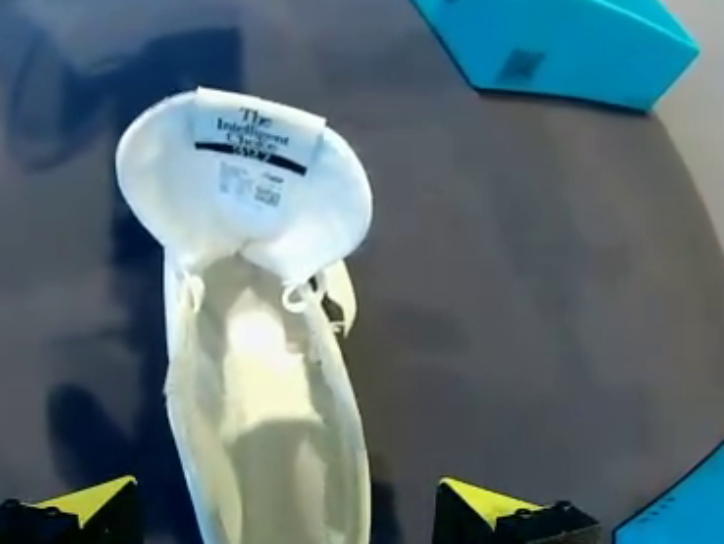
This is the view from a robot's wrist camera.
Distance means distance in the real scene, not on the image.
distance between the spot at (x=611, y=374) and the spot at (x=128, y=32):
0.56 m
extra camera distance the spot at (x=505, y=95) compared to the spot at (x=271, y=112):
0.27 m
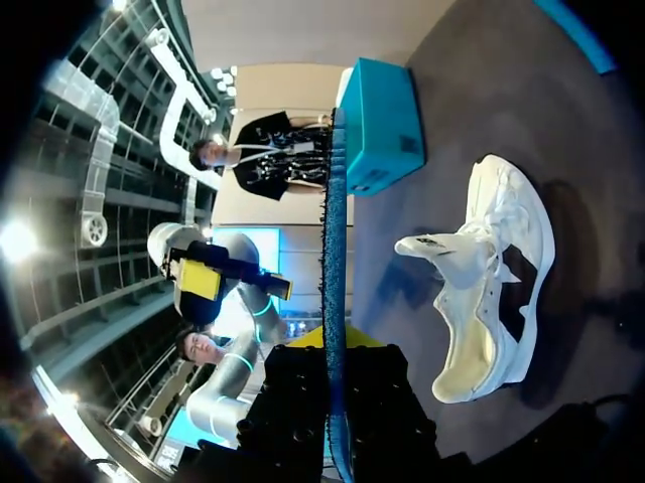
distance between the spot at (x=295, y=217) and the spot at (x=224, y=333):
1.32 m
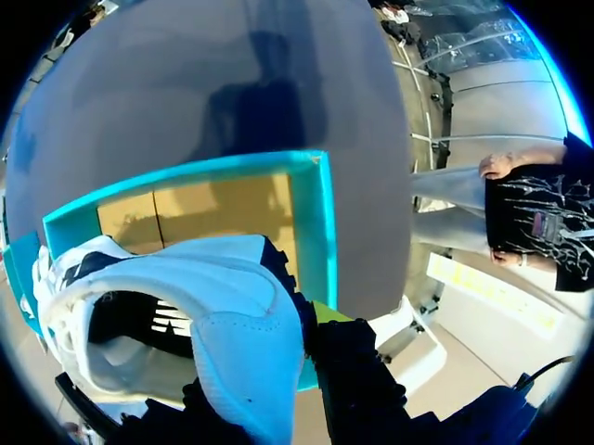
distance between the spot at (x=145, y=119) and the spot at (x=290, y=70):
0.25 m
